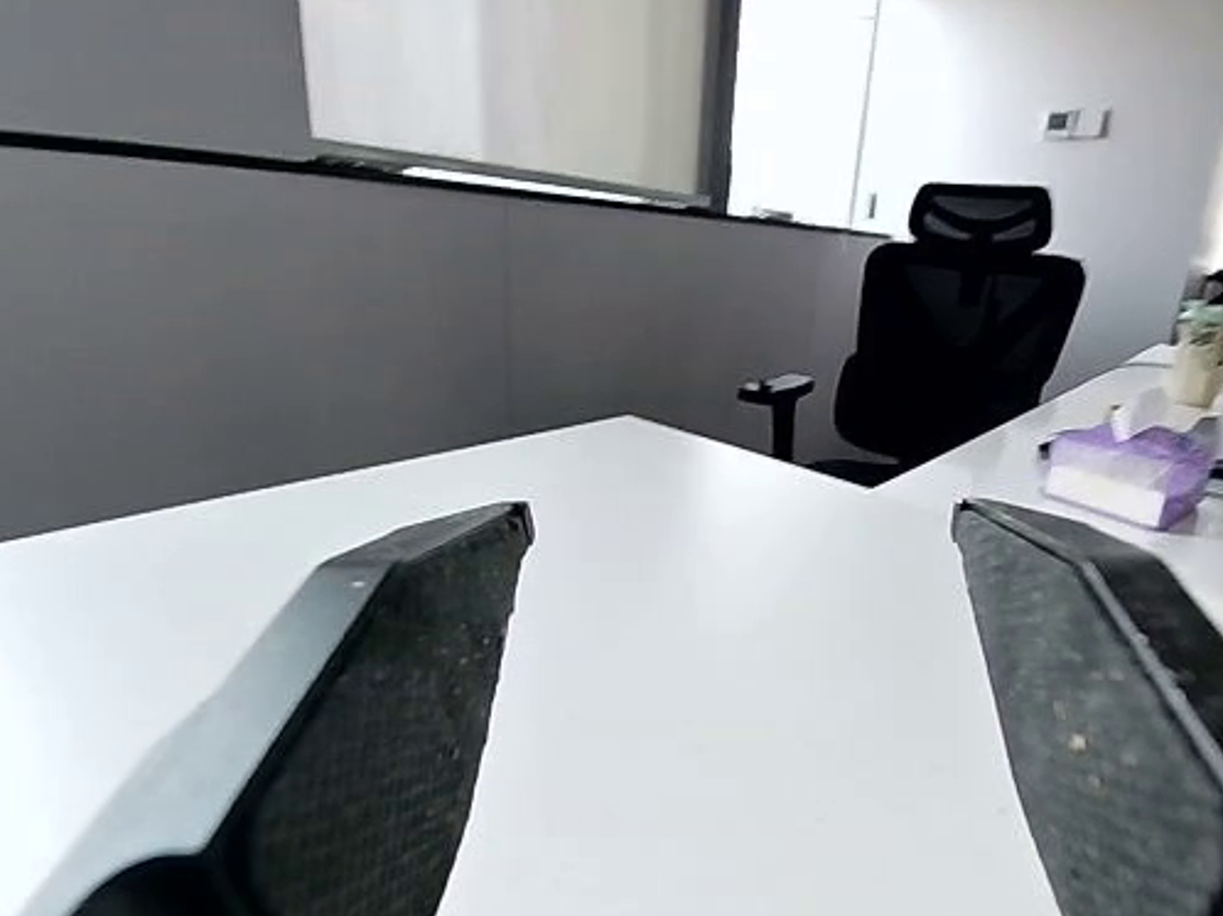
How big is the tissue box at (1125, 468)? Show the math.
Actual size ≈ 12.4 cm
Opposite edges: (1050, 447), (1201, 490)
Size in the image = √((1201 - 1050)² + (490 - 447)²) = 157 px
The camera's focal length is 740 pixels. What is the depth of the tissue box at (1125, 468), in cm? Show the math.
Distance = focal length × actual size / size in the image = 740 × 12.4 / 157 = 58.4 cm
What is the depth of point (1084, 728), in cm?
6.7
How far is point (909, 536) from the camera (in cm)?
53.5
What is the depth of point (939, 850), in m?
0.26
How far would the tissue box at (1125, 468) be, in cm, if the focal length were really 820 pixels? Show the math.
Distance = focal length × actual size / size in the image = 820 × 12.4 / 157 = 64.8 cm
